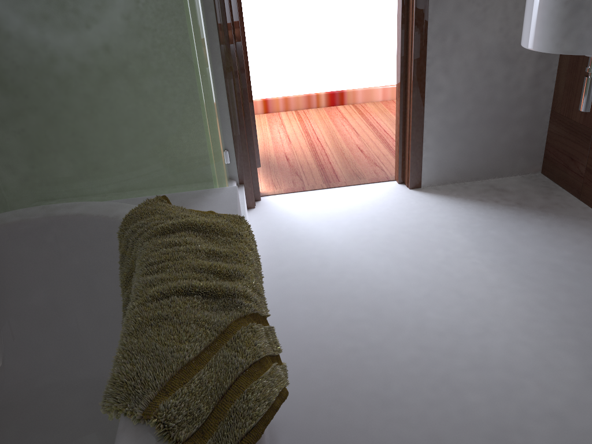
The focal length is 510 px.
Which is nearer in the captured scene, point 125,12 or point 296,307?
point 125,12

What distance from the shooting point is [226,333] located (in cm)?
90

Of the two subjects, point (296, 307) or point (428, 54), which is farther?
point (428, 54)

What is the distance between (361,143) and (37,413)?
89.7 inches

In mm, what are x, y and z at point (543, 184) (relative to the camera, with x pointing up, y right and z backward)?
(176, 1166, -2413)

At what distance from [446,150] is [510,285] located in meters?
0.86

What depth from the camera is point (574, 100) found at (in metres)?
2.20

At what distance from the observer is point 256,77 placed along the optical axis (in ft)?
12.2

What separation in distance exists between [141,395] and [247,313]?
0.26 meters

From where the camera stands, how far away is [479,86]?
7.49 feet

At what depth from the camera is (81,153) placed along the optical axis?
57.5 inches

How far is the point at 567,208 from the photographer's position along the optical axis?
2.19 m

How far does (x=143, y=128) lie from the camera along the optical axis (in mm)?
1449

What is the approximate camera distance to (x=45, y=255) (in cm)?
140

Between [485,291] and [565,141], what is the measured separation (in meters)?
1.00

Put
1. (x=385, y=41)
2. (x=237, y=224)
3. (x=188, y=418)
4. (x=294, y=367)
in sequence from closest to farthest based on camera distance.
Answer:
(x=188, y=418) < (x=237, y=224) < (x=294, y=367) < (x=385, y=41)

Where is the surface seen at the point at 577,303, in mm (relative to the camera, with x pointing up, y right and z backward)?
(-259, 900, -1638)

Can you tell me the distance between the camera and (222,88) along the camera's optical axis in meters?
2.16

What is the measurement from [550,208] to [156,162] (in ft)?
5.44

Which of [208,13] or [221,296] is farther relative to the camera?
[208,13]

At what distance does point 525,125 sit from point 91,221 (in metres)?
1.97

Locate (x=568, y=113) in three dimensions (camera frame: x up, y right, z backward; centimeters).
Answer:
(48, 120, -225)

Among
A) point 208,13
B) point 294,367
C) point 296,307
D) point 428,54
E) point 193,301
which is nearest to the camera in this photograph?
point 193,301
